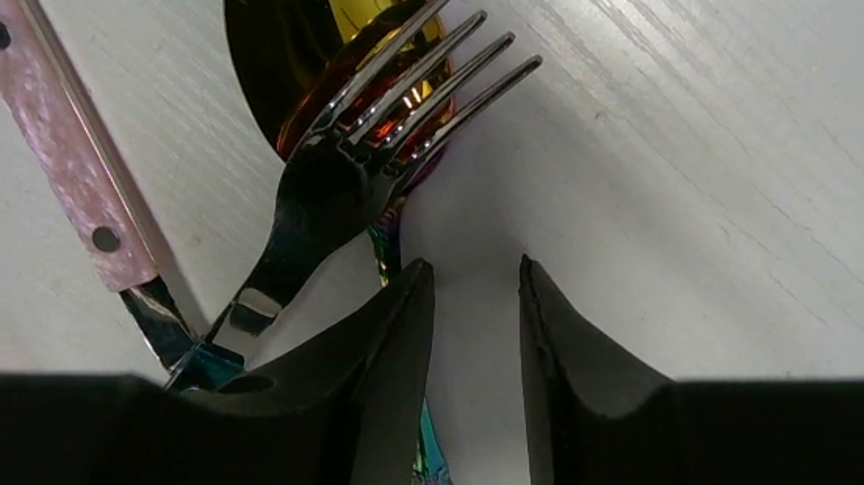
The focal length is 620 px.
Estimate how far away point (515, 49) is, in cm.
13.5
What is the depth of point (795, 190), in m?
0.148
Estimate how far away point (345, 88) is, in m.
0.117
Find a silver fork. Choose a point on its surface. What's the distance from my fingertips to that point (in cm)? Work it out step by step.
Where the fingertips would meet: pixel (475, 273), depth ≈ 14.9 cm
Silver fork: pixel (342, 176), depth ≈ 12.8 cm
Ahead = object depth − fingertip depth = 12.8 − 14.9 = -2.1 cm
Right of the fingertips ≈ -2.7 cm
Down from the fingertips ≈ -2.3 cm
Straight-line distance = √(ahead² + right² + down²) = √((-2.1)² + (-2.7)² + (-2.3)²) = 4.1 cm
